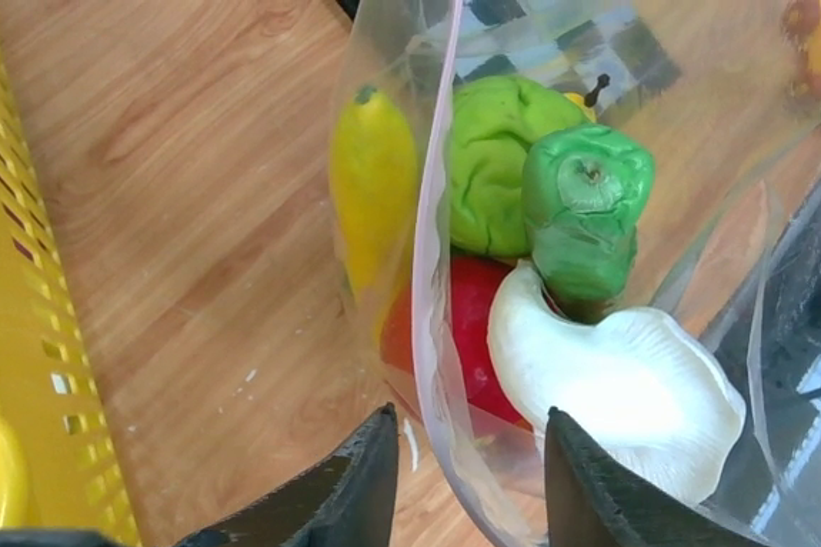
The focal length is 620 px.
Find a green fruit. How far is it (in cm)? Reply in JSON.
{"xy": [510, 110], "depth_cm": 20.5}
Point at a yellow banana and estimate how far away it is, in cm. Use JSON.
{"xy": [371, 150], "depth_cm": 19.7}
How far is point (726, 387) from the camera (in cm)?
19.2
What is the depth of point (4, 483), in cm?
12.6
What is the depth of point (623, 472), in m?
0.104
